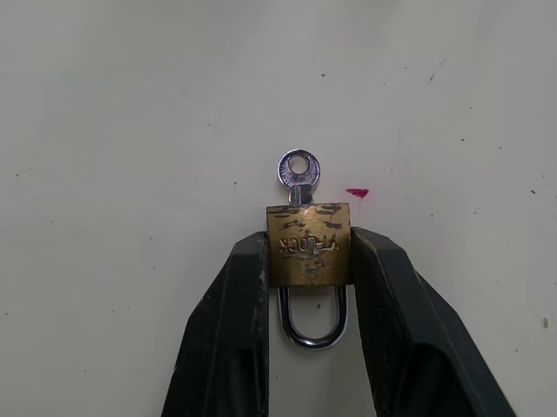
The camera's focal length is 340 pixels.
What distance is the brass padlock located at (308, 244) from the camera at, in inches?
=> 3.7
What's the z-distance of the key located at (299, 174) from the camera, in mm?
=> 109
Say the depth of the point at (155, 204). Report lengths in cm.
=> 11.0
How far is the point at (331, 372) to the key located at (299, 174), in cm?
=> 6.1
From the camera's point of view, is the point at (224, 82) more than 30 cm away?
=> no
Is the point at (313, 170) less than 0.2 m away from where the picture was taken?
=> yes
